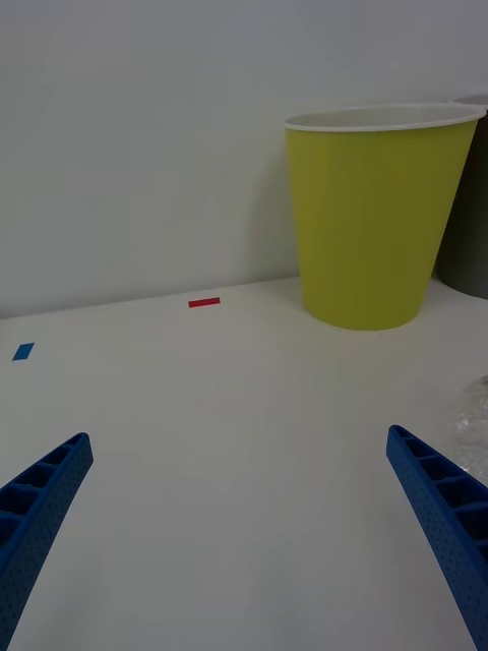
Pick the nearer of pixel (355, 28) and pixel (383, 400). pixel (383, 400)
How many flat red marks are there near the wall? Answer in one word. One
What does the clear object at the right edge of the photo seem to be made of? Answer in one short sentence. It seems to be made of clear plastic or glass.
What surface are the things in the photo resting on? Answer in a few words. A plain white tabletop
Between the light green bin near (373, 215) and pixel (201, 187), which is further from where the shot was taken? pixel (201, 187)
